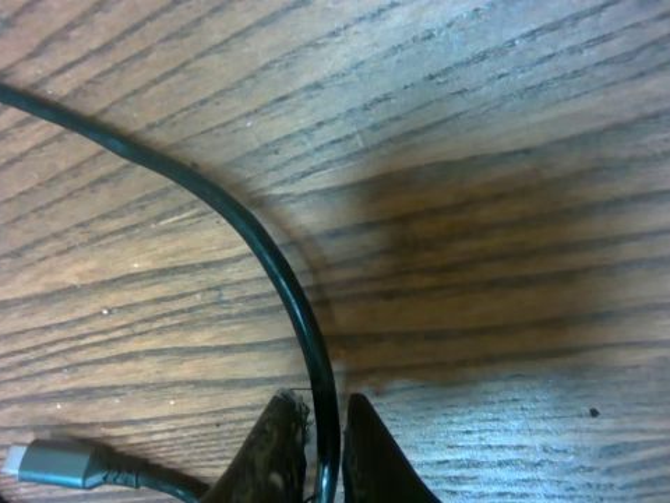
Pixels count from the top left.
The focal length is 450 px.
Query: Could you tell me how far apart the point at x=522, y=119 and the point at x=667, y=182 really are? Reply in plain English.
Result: 2.9 centimeters or so.
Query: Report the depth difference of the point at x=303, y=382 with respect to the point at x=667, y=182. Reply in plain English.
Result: Looks like 2.8 centimeters.
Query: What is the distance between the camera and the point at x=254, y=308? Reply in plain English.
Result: Roughly 11.3 centimeters.
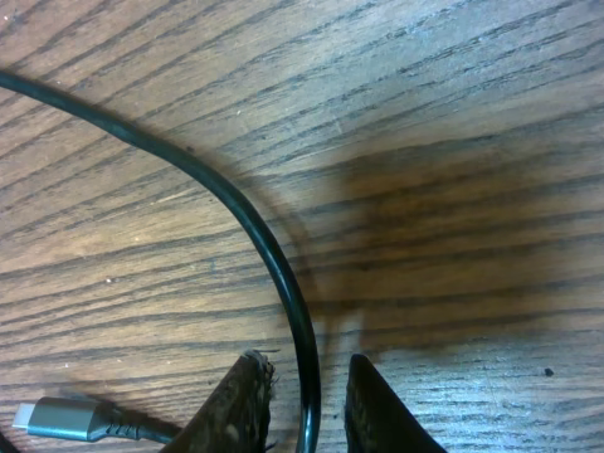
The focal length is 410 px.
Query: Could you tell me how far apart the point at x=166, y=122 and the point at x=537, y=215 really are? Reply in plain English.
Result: 9.6 centimeters or so.
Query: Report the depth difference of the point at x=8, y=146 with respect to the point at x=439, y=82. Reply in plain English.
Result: Looks like 3.9 centimeters.
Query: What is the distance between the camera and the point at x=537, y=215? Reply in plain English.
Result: Roughly 9.0 centimeters.
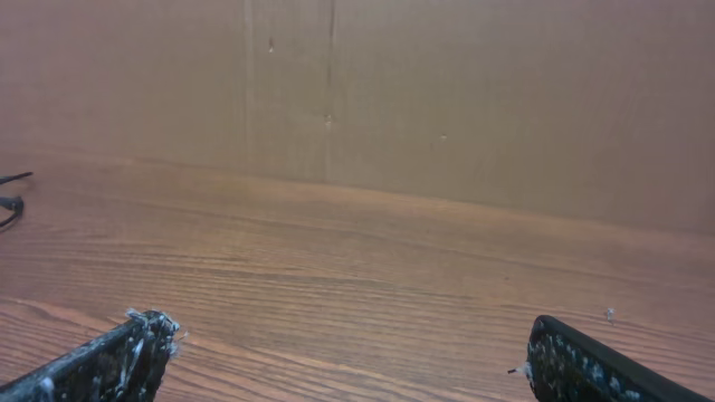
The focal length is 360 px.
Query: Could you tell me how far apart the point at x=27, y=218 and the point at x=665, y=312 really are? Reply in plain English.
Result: 79.3 centimeters or so.
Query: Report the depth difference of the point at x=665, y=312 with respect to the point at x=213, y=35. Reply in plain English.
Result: Looks like -20.0 centimeters.
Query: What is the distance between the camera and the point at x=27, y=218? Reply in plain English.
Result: Roughly 48.4 centimeters.
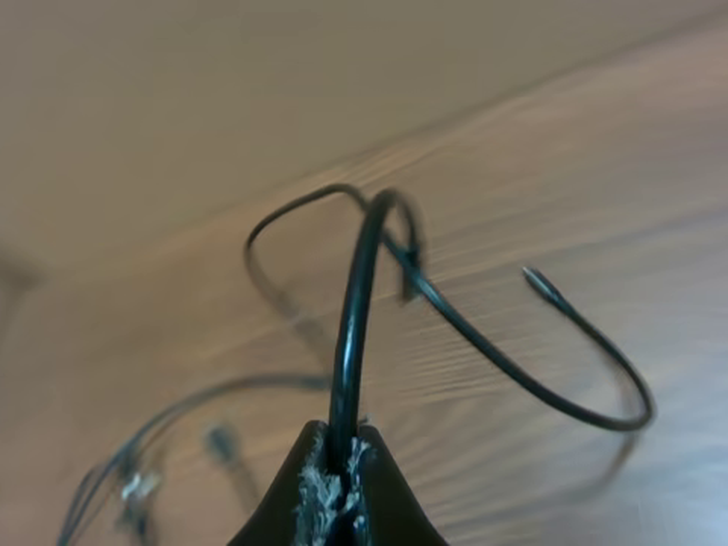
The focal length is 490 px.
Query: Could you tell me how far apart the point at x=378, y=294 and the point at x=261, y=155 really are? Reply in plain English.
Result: 18.9 centimeters or so.
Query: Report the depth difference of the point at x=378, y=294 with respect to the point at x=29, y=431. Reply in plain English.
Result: Looks like -11.2 centimeters.
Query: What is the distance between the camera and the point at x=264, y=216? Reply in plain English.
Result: Roughly 50.3 centimeters.
